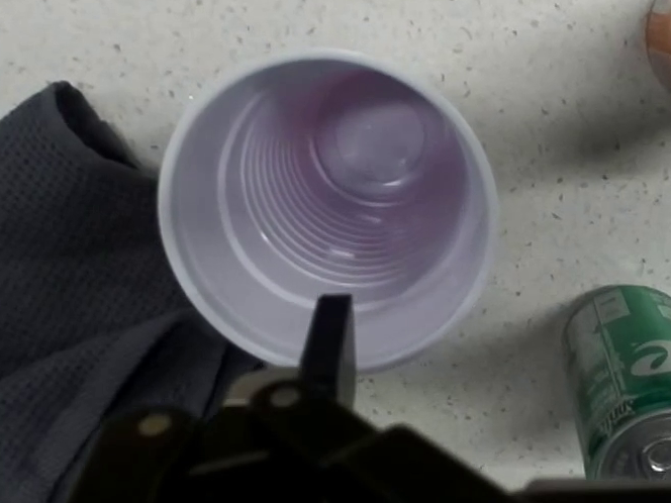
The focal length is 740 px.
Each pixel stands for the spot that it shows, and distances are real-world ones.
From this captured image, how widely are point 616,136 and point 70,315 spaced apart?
0.249 metres

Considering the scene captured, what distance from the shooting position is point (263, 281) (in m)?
0.237

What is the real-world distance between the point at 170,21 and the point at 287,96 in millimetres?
102

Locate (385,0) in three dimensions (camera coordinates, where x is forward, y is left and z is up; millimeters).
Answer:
(304, -21, 103)

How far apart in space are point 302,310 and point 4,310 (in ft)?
0.531

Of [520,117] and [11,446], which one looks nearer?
[520,117]

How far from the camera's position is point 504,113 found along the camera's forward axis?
0.307 m

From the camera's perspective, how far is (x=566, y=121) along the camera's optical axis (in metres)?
0.302

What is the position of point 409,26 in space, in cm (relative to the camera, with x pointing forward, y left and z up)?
(30.5, -3.1, 9.3)

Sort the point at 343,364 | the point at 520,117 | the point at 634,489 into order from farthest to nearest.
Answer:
the point at 520,117 → the point at 343,364 → the point at 634,489

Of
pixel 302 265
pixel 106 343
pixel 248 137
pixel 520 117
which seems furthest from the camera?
pixel 106 343

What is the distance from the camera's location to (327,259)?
10.17 inches

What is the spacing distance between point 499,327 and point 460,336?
0.019 metres

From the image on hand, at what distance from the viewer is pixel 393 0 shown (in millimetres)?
303

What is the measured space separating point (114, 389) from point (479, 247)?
186mm

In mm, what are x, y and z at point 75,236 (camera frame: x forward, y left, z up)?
(331, 110, 6)

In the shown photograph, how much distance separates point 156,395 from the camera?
32.9 centimetres

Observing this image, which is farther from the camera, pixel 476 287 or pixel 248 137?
pixel 248 137

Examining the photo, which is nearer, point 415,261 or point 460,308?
point 460,308

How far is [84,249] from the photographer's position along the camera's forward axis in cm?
33.6

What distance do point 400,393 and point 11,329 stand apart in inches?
6.88

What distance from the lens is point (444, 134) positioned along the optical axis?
0.976 feet

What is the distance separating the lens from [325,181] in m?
0.305
